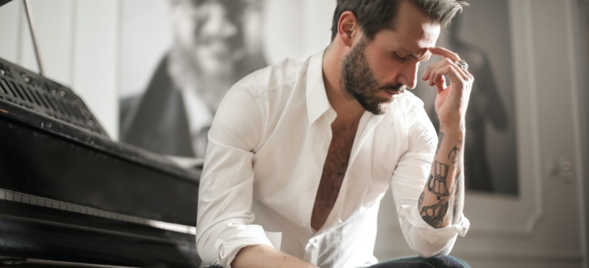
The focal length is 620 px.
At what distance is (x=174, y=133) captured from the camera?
9.63 feet

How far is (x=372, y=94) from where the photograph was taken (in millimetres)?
1512

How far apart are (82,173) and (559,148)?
4.13m

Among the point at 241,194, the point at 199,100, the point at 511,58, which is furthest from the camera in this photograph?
the point at 511,58

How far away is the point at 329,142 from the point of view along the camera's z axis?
1.57m

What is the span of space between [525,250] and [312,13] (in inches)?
89.8

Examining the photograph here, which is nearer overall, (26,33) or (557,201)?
(26,33)

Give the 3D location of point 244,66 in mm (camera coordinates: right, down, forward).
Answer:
(-252, -338, 3092)

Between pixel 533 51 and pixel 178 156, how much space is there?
2870mm

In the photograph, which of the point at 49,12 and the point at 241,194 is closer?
the point at 241,194

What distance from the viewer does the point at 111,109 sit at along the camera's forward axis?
2.81m

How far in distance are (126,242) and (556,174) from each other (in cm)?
393

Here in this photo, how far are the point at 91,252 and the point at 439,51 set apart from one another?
0.93 metres

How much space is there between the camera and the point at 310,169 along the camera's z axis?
1.55 m

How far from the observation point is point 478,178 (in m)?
3.96

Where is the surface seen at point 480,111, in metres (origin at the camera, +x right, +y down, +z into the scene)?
(1.22, -0.15, 4.05)

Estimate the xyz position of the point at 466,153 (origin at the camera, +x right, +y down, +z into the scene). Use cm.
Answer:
(108, 13, 390)

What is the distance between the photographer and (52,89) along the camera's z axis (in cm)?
158

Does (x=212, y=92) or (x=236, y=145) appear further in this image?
(x=212, y=92)

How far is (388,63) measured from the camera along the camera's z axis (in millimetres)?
1493

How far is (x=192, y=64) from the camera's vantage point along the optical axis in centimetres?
298

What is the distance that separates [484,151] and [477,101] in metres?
0.33

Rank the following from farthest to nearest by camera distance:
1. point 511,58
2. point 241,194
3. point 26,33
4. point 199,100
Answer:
1. point 511,58
2. point 199,100
3. point 26,33
4. point 241,194
